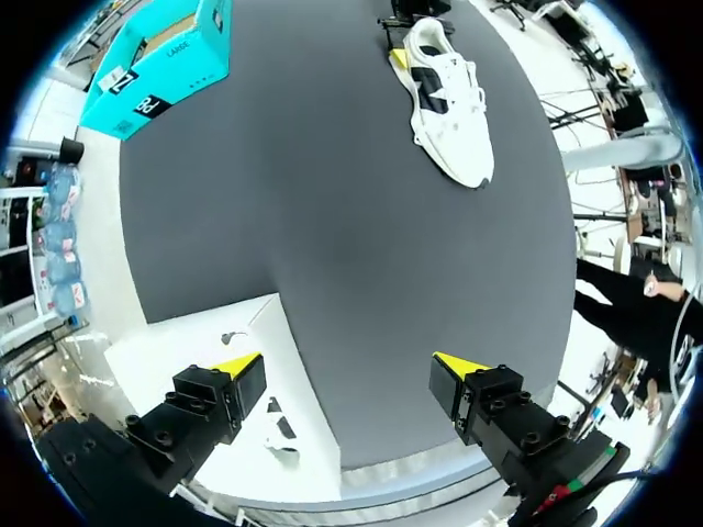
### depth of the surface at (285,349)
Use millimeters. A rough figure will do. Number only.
289

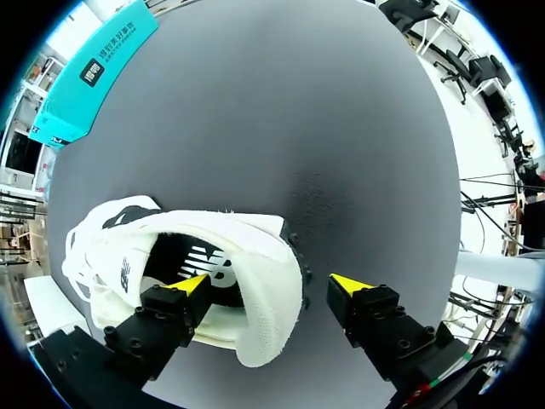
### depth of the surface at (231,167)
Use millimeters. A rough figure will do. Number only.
176

